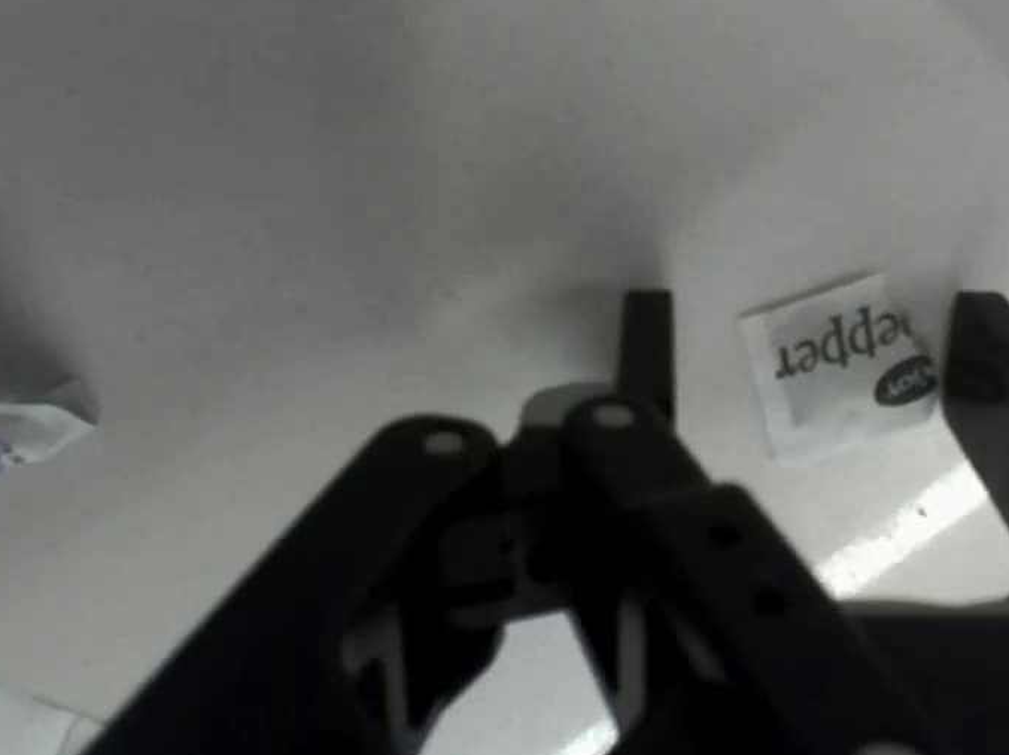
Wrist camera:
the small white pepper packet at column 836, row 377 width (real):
1.2 in.
